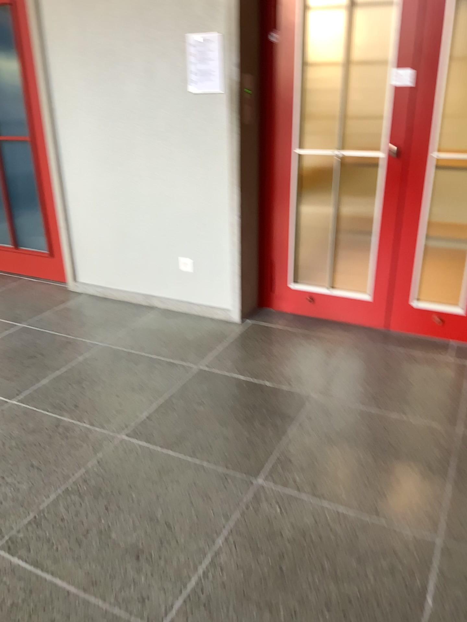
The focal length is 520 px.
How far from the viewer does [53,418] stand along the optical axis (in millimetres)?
2480

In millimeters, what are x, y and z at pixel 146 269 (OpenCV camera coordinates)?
(-630, -281, 3699)

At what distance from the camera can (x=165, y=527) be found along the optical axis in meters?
1.85

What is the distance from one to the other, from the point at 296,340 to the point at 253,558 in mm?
1667

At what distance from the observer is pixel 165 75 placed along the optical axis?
311 centimetres

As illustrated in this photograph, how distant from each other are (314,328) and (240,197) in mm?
961

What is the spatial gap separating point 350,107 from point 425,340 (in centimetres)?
145

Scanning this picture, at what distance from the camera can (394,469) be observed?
2.11m

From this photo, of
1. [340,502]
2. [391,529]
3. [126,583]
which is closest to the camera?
[126,583]

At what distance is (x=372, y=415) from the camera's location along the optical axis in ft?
8.09

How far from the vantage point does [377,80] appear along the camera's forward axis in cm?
285

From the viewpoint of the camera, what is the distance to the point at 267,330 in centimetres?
334

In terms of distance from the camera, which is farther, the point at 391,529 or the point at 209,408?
the point at 209,408

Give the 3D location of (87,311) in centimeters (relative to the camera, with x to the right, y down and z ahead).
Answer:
(-103, 1, 365)

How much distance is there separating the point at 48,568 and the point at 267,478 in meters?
0.85

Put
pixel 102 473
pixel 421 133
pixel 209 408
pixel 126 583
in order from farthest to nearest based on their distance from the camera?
1. pixel 421 133
2. pixel 209 408
3. pixel 102 473
4. pixel 126 583

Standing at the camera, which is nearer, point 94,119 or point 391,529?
point 391,529

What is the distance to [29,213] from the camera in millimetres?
4230

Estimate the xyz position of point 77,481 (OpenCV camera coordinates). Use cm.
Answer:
(-62, 69, 207)

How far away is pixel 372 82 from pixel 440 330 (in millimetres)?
1482

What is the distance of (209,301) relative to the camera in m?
3.54

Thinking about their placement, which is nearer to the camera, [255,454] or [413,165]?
[255,454]

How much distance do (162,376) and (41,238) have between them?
2.06 meters
